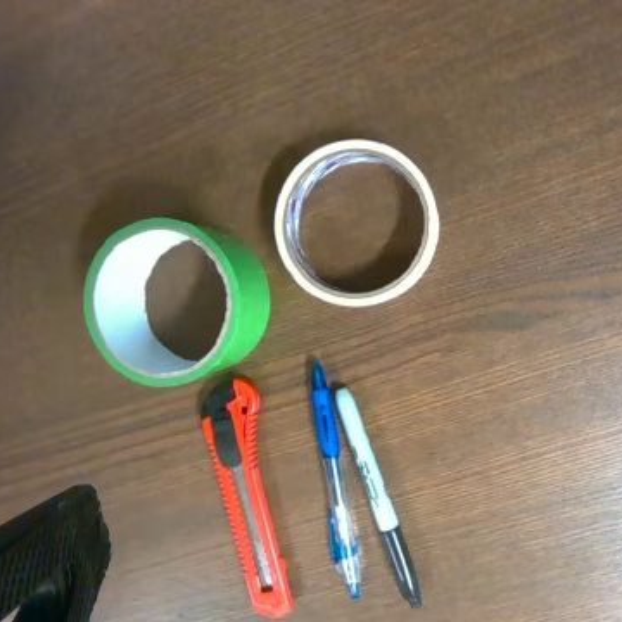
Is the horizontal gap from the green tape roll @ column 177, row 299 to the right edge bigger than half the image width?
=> yes
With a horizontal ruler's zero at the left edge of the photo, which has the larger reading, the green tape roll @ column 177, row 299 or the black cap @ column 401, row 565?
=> the black cap
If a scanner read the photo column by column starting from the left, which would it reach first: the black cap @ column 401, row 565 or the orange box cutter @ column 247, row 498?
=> the orange box cutter
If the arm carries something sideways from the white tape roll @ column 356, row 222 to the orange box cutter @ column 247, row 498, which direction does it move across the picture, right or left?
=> left
